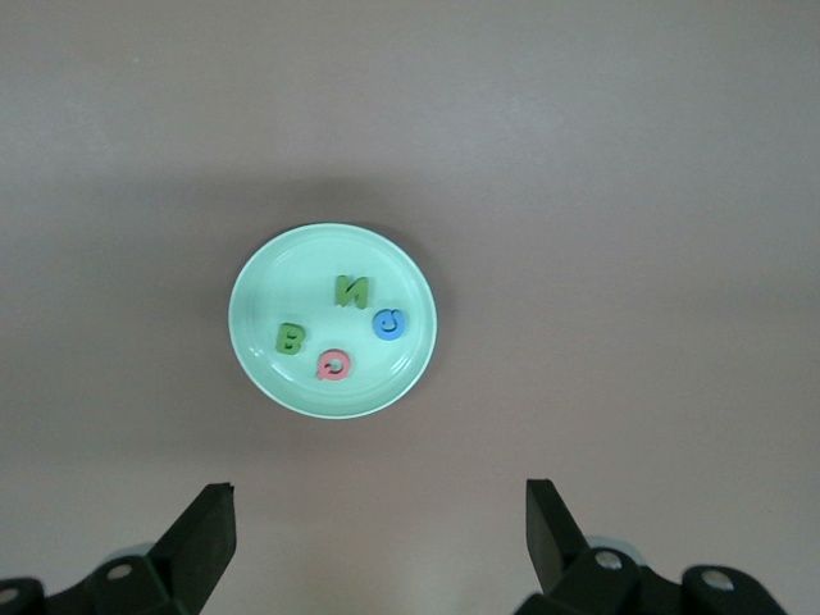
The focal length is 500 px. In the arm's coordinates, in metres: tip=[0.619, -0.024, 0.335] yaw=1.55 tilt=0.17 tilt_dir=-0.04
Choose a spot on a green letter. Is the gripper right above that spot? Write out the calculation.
Green letter: pixel (291, 333)
Going straight down, the gripper lands at: (398, 275)
Error right in the picture ≈ -0.109 m
Error up in the picture ≈ -0.057 m
Picture right, in the arm's axes = (cos(yaw), sin(yaw)) = (cos(1.55), sin(1.55)) = (0.021, 1.000)
Picture up, in the arm's axes = (-sin(yaw), cos(yaw)) = (-1.000, 0.021)
Move = error right × picture right + error up × picture up = -0.109 × (0.021, 1.000) + (-0.057) × (-1.000, 0.021) = (0.055, -0.110) m
New position = tip + move = (0.619, -0.024) + (0.055, -0.110) = (0.674, -0.134) m
Distance to move = √(0.055² + (-0.110)²) = 0.123 m
Lined up (within 0.02 m)? 0.123 ≥ 0.02, so no
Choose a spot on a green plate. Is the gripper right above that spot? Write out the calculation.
Green plate: pixel (331, 314)
Going straight down, the gripper lands at: (398, 275)
Error right in the picture ≈ -0.068 m
Error up in the picture ≈ -0.039 m
Picture right, in the arm's axes = (cos(yaw), sin(yaw)) = (cos(1.55), sin(1.55)) = (0.021, 1.000)
Picture up, in the arm's axes = (-sin(yaw), cos(yaw)) = (-1.000, 0.021)
Move = error right × picture right + error up × picture up = -0.068 × (0.021, 1.000) + (-0.039) × (-1.000, 0.021) = (0.038, -0.069) m
New position = tip + move = (0.619, -0.024) + (0.038, -0.069) = (0.657, -0.093) m
Distance to move = √(0.038² + (-0.069)²) = 0.079 m
Lined up (within 0.02 m)? 0.079 ≥ 0.02, so no
